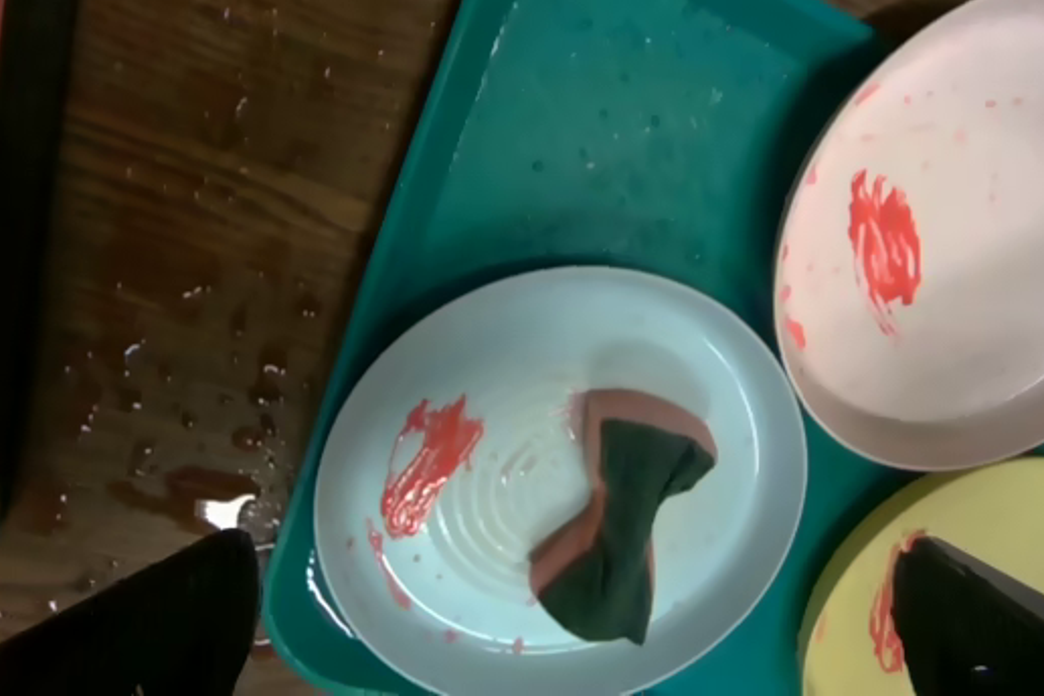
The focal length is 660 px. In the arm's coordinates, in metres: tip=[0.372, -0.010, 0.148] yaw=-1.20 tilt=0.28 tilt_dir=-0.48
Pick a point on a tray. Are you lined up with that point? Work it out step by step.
Tray: pixel (597, 132)
Spot straight below the gripper: (488, 319)
Error right in the picture ≈ 0.040 m
Error up in the picture ≈ 0.065 m
Picture right, in the arm's axes = (cos(yaw), sin(yaw)) = (cos(-1.20), sin(-1.20)) = (0.362, -0.932)
Picture up, in the arm's axes = (-sin(yaw), cos(yaw)) = (0.932, 0.362)
Move = error right · picture right + error up · picture up = 0.040 · (0.362, -0.932) + 0.065 · (0.932, 0.362) = (0.075, -0.014) m
Target = tip + move = (0.372, -0.010) + (0.075, -0.014) = (0.447, -0.024) m
Length of the move = √(0.075² + (-0.014)²) = 0.076 m
Lined up (within 0.02 m)? 0.076 ≥ 0.02, so no
